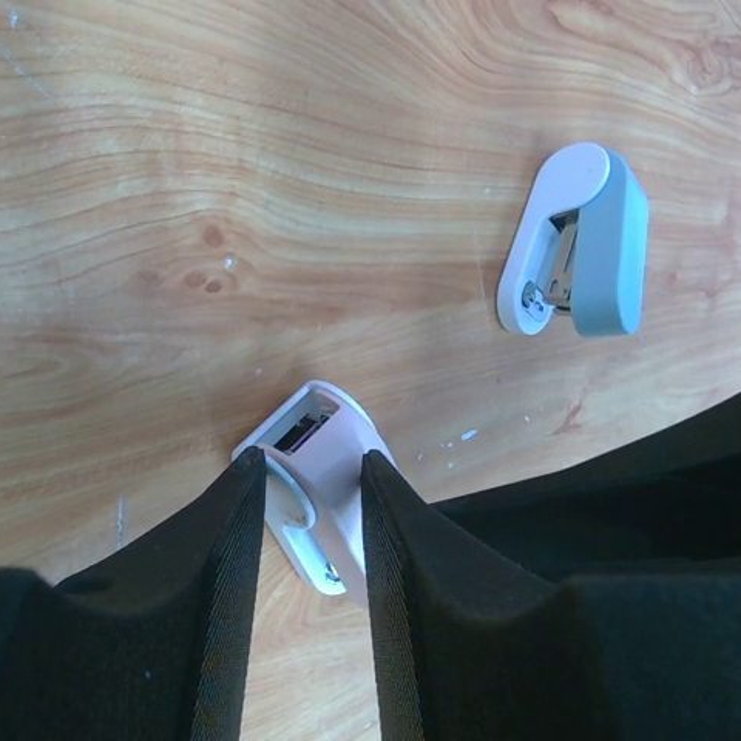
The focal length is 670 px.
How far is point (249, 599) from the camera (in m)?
0.116
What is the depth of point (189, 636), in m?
0.063
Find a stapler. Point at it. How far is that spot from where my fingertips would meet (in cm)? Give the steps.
Where the fingertips would meet: at (309, 460), depth ≈ 14.9 cm
Stapler: at (576, 263), depth ≈ 21.6 cm
Forward = object depth - fingertip depth = 21.6 - 14.9 = 6.7 cm
Right of the fingertips ≈ 8.6 cm
Down from the fingertips ≈ -5.6 cm
Distance = √(forward² + right² + down²) = √(6.7² + 8.6² + (-5.6)²) = 12.3 cm
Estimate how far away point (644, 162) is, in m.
0.294
